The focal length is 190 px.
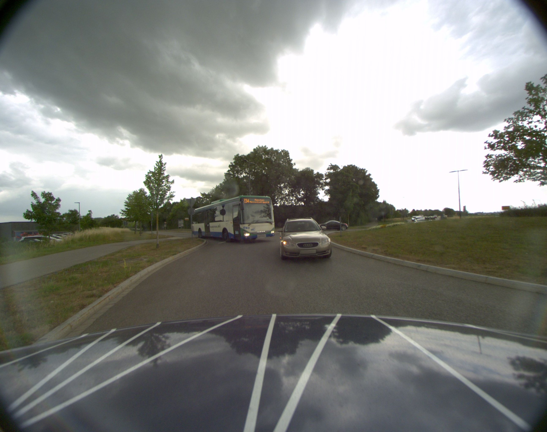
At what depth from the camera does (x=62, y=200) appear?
21.9m

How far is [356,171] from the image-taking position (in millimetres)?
43366

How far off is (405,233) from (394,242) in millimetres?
2021

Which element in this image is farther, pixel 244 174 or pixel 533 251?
pixel 244 174

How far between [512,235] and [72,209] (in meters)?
88.9

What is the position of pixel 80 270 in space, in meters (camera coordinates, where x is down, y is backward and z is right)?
(1.80, -6.66, -6.72)

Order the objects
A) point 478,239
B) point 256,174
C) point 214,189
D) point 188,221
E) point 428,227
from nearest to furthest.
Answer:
point 478,239
point 428,227
point 256,174
point 214,189
point 188,221

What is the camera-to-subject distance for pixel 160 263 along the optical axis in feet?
24.1

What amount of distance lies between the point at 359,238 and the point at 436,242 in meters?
4.12

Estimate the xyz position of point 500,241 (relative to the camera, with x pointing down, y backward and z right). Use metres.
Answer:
(0.79, -6.56, 7.74)

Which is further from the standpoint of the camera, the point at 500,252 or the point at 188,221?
the point at 188,221

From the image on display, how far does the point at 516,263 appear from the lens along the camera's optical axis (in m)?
4.93

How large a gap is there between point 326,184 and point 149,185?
37.9 meters

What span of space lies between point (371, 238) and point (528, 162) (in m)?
8.01

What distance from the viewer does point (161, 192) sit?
10779 millimetres

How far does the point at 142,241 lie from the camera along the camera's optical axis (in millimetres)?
18421

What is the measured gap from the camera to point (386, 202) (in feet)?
203

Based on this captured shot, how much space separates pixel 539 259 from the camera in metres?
4.96

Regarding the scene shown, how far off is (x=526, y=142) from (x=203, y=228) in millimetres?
21769

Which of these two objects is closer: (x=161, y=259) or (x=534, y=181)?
(x=161, y=259)

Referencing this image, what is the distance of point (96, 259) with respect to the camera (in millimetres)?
8695

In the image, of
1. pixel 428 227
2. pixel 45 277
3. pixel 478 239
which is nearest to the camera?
pixel 45 277

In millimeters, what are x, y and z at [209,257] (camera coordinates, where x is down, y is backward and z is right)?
(1768, -8734, -2940)
